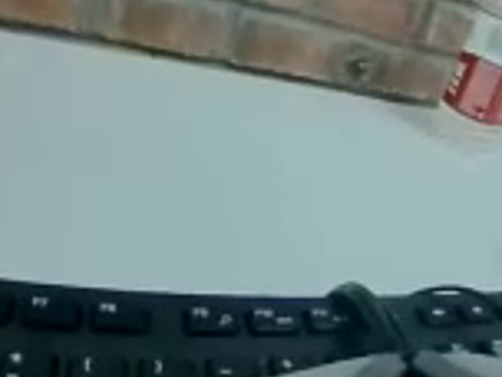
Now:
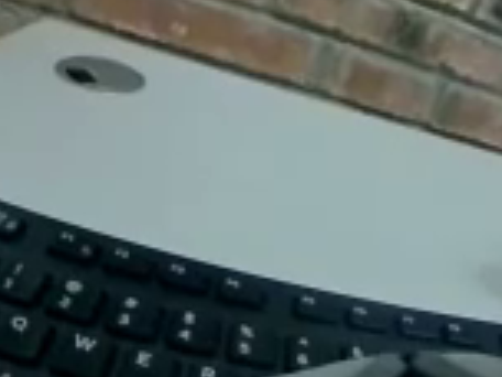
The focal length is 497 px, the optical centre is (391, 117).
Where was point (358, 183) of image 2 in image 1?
[103, 133]
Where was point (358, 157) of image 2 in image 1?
[118, 103]
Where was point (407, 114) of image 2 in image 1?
[200, 51]
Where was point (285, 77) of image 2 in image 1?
[53, 25]
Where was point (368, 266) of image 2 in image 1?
[74, 231]
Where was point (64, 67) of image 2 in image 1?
out of view
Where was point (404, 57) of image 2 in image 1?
out of view
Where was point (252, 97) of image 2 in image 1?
[6, 50]
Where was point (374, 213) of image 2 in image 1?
[112, 166]
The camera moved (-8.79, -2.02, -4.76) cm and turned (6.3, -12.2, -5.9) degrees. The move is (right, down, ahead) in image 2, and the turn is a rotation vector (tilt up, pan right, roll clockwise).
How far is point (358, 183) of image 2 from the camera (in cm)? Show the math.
Match in image 1: (103, 133)
Lens distortion: too large to triangulate
Estimated depth ≈ 34.9 cm
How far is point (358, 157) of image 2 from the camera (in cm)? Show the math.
Match in image 1: (118, 103)
Lens distortion: too large to triangulate
Estimated depth ≈ 39.2 cm
